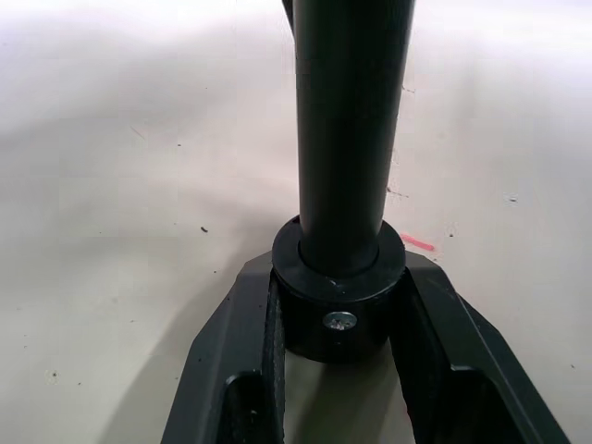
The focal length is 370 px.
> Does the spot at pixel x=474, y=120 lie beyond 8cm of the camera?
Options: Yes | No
Yes
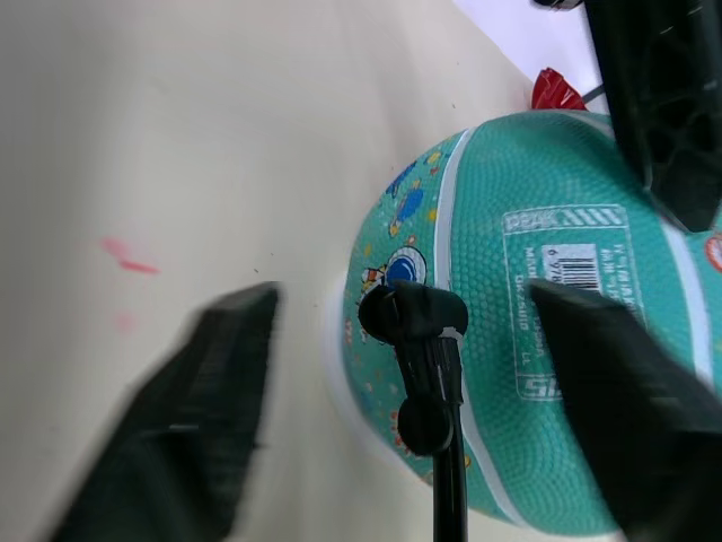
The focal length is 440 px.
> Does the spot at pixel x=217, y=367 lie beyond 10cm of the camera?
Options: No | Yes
No
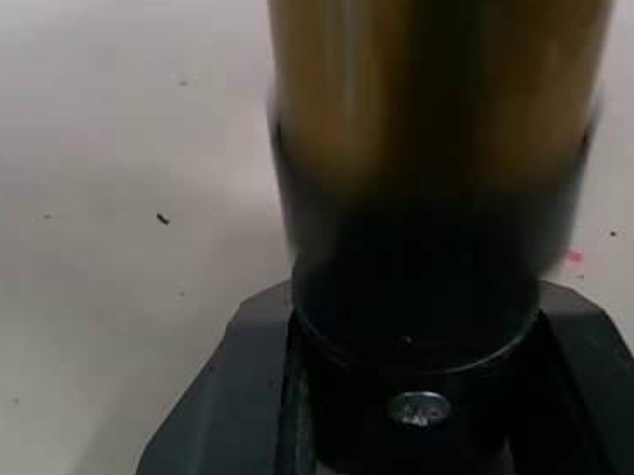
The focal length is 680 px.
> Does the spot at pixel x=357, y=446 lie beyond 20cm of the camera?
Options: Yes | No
No
